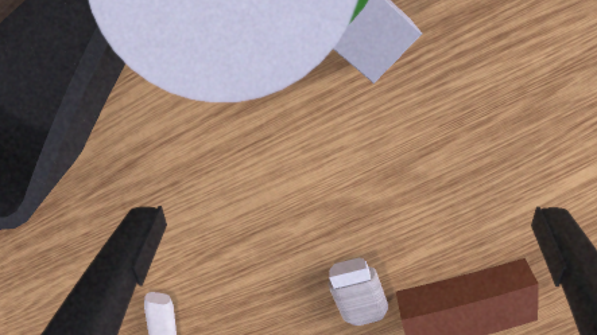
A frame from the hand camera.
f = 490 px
The camera is separated from the plug at (357, 292) by 0.238 metres.
In the gripper's forward direction, the gap from the tips to the plug at (161, 323) measures 0.080 metres.
According to the wrist camera, the block at (376, 36) sits relative to the claw's center line at 0.007 metres up.
The forward offset of the bin at (22, 61) from the gripper's fingertips along the approach axis is 0.100 metres.
